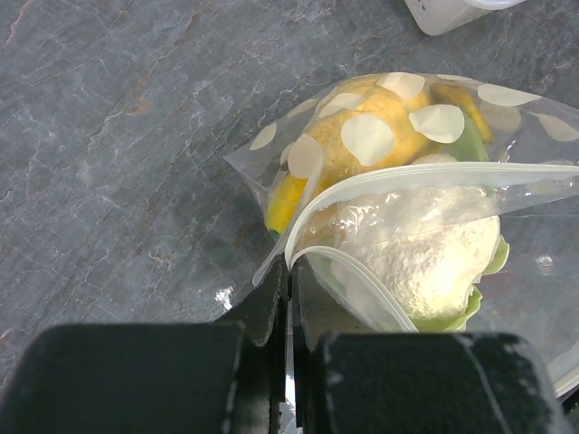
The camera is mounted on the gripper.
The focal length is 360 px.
From the viewpoint of this photo, the spot at pixel column 234, row 161 is 32.1 cm away.
From the viewpoint of this photo, the spot at pixel column 507, row 278 is 33.7 cm away.
From the viewpoint of this photo, the spot at pixel column 247, row 129 is 32.8 cm away.
From the viewpoint of this photo, the spot at pixel column 181, row 276 is 31.0 cm away.
From the viewpoint of this photo, the spot at pixel column 205, row 125 is 32.5 cm away.
From the viewpoint of this photo, the spot at pixel column 60, row 324 is 29.8 cm away.
